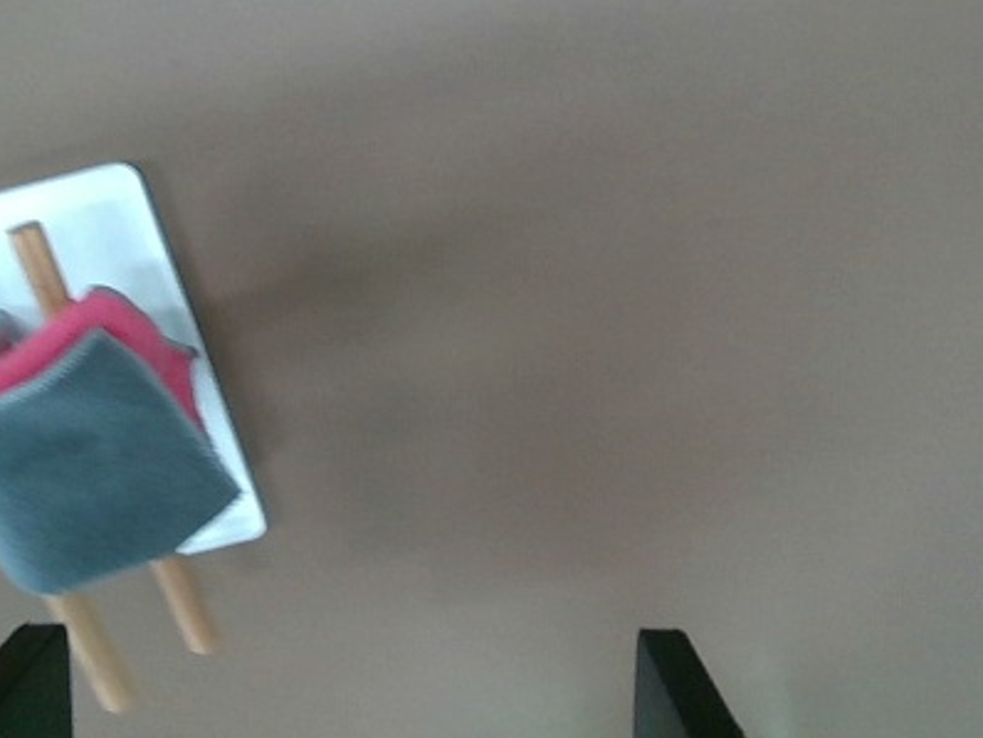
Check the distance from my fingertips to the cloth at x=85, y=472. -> 29.1 cm.
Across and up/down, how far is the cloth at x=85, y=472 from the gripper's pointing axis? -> 13.8 cm left, 4.3 cm down.
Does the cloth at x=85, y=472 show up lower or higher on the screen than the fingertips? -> Higher.
